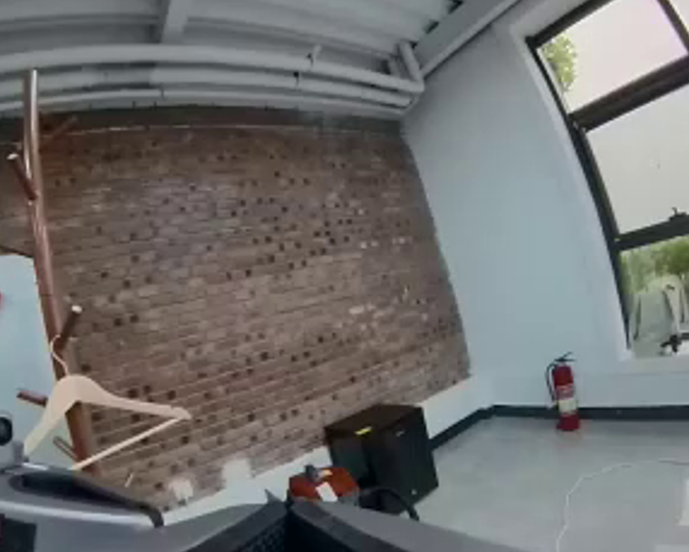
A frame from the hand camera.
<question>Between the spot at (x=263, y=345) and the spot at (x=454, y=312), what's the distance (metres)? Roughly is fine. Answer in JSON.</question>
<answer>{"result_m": 1.6}</answer>
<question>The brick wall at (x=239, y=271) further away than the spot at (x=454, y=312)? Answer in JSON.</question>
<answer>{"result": false}</answer>
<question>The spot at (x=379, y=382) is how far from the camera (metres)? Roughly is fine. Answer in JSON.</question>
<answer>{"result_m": 2.3}</answer>
